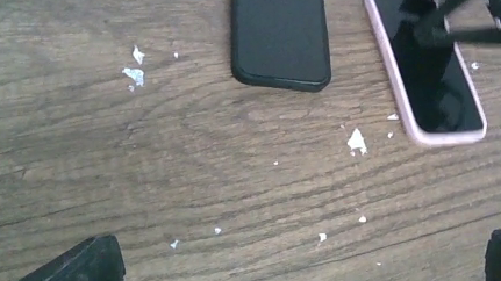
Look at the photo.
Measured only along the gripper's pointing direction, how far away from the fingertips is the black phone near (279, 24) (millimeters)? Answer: Counting only the direction the gripper points, the black phone near (279, 24) is ahead of the jaw tips by 272 mm.
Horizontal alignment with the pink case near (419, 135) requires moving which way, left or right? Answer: The pink case near (419, 135) is positioned to the gripper's right.
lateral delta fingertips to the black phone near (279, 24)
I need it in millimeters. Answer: Lining my fingers up with the black phone near (279, 24) takes a sideways move of 18 mm left.
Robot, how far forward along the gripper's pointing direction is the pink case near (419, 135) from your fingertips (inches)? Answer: Looking down the gripper's axis, the fingertips are behind the pink case near (419, 135) by 9.3 in.
